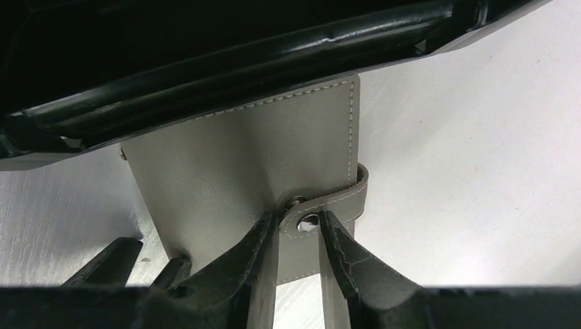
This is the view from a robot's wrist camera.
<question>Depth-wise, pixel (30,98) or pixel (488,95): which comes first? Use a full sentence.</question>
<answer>Comparing pixel (30,98) with pixel (488,95), the nearer to the camera is pixel (30,98).</answer>
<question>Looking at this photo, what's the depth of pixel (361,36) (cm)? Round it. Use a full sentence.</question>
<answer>The estimated depth of pixel (361,36) from the camera is 8 cm.</answer>
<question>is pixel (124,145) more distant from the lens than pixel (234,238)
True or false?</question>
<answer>false</answer>
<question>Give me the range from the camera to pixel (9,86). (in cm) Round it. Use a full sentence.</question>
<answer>Pixel (9,86) lies at roughly 8 cm from the camera.</answer>
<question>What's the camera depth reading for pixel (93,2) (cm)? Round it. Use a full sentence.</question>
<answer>Pixel (93,2) has a depth from the camera of 10 cm.</answer>
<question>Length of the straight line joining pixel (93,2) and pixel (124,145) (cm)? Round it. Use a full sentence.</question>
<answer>The straight-line distance between pixel (93,2) and pixel (124,145) is 4 cm.</answer>
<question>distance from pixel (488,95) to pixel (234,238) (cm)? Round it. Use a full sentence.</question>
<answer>The vector from pixel (488,95) to pixel (234,238) has a length of 12 cm.</answer>
